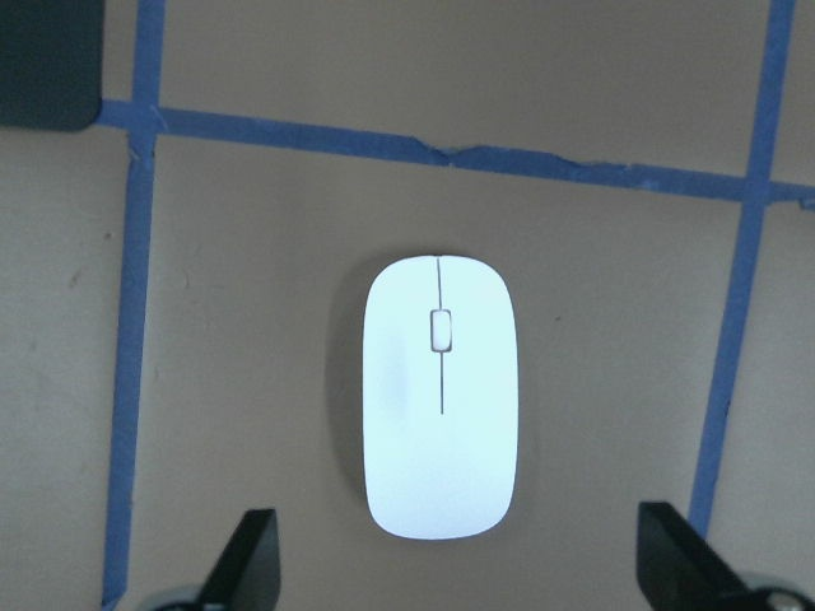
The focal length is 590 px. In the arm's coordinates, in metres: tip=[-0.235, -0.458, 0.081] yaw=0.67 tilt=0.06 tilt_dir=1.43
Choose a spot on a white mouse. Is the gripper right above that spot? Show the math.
White mouse: pixel (439, 350)
Going straight down, the gripper lands at: (434, 445)
Error right in the image ≈ 0.003 m
Error up in the image ≈ 0.036 m
Image right, in the arm's axes = (cos(yaw), sin(yaw)) = (cos(0.67), sin(0.67)) = (0.784, 0.621)
Image up, in the arm's axes = (-sin(yaw), cos(yaw)) = (-0.621, 0.784)
Move = error right × image right + error up × image up = 0.003 × (0.784, 0.621) + 0.036 × (-0.621, 0.784) = (-0.020, 0.030) m
Goal = tip + move = (-0.235, -0.458) + (-0.020, 0.030) = (-0.255, -0.428) m
Length of the move = √((-0.020)² + 0.030²) = 0.036 m
Lined up (within 0.02 m)? 0.036 ≥ 0.02, so no
